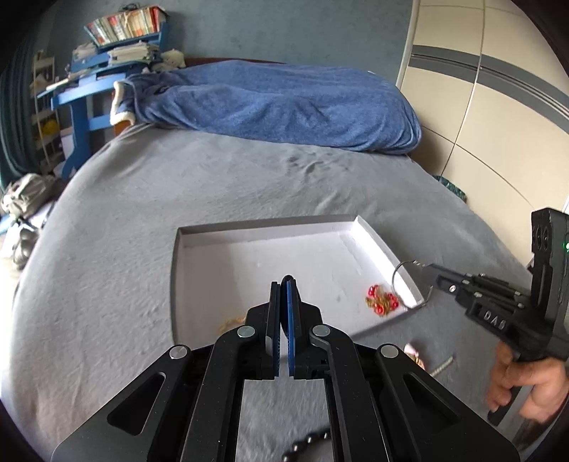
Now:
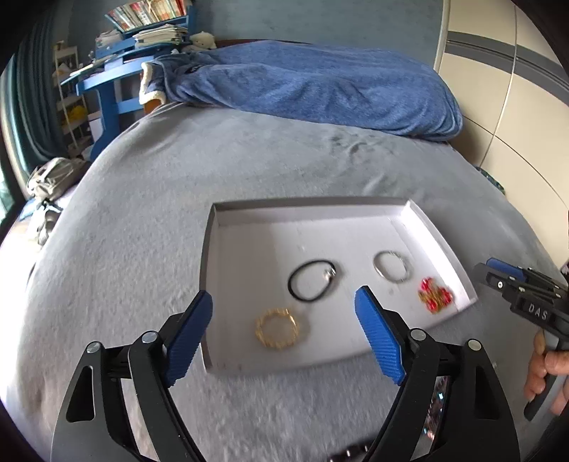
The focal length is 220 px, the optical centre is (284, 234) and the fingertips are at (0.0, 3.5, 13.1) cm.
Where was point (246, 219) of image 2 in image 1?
[208, 240]
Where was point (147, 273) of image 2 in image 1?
[124, 290]
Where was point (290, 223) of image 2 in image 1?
[246, 242]
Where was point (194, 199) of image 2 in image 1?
[162, 222]
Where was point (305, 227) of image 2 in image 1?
[260, 245]
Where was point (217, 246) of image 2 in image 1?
[183, 266]
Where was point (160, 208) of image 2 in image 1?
[132, 230]
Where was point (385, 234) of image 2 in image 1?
[334, 247]
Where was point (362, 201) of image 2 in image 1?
[313, 220]
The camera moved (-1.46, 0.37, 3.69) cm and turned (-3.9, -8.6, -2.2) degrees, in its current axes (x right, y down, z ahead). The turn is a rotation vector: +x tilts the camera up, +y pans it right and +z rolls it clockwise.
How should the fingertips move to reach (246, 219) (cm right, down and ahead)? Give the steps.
In image 1: (208, 240)
Lens distortion: small
With the camera's turn undone = (208, 240) rotated by (3.9, 8.6, 2.2) degrees = (243, 223)
Shift in y = 223 - 219 = 4 px, too small to triangulate
Depth ≈ 26.8 cm
Right of the camera = (x - centre x) × depth / focal length = (246 - 284) × 26.8 / 220 = -4.6 cm
Down from the camera = (y - centre y) × depth / focal length = (219 - 234) × 26.8 / 220 = -1.8 cm
From the fingertips = (right, down, depth) - fingertips = (-4.6, -1.8, 26.8) - (0.0, 3.5, 13.1) = (-4.6, -5.3, 13.7) cm
Would the fingertips close on that exact spot? no
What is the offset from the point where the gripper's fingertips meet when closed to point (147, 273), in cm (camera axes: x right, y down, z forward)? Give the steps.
In image 1: (124, 290)
Lens distortion: too large to triangulate
Depth ≈ 19.7 cm
Right of the camera ≈ -14.6 cm
Down from the camera ≈ 4.2 cm
From the fingertips = (right, down, depth) - fingertips = (-14.6, 4.2, 19.7) - (0.0, 3.5, 13.1) = (-14.6, 0.7, 6.6) cm
Would the fingertips close on that exact spot? no
